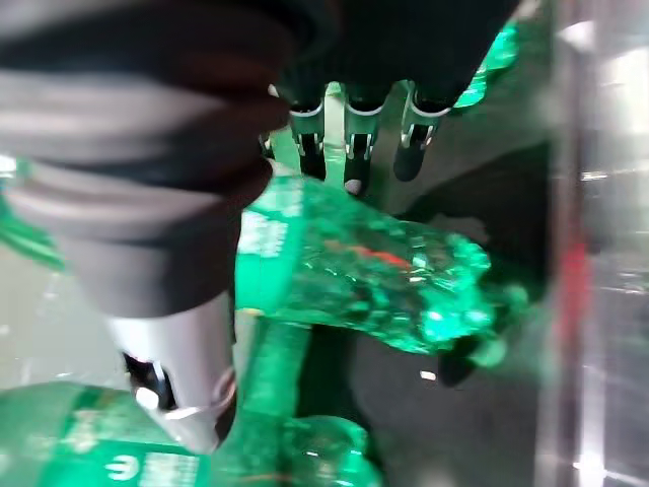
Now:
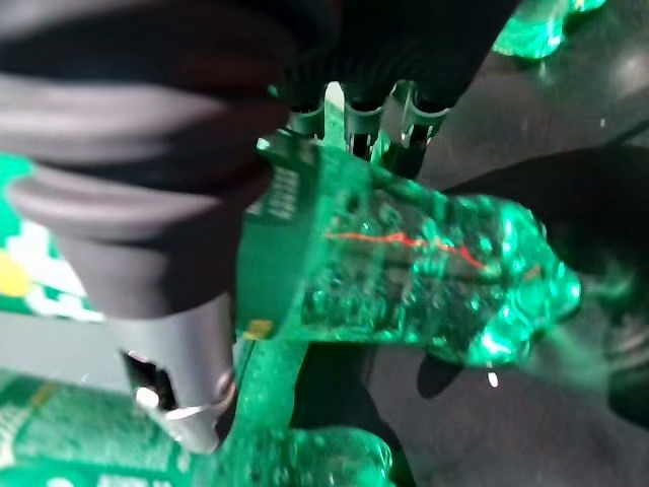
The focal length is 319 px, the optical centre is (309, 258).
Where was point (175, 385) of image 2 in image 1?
on the gripper
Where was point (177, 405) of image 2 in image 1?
on the gripper
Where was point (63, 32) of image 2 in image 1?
on the gripper
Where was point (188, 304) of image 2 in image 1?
on the gripper
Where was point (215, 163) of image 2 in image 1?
on the gripper
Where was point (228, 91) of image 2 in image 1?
on the gripper
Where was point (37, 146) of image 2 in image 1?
on the gripper
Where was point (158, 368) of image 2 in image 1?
on the gripper
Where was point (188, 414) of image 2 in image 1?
on the gripper
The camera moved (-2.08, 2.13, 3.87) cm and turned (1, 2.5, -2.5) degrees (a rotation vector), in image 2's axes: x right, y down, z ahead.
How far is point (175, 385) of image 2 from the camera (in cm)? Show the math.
In image 1: it moves with the camera, so can't triangulate
Depth by eye ≈ 6.9 cm
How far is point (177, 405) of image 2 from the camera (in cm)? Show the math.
In image 1: it moves with the camera, so can't triangulate
Depth by eye ≈ 7.2 cm
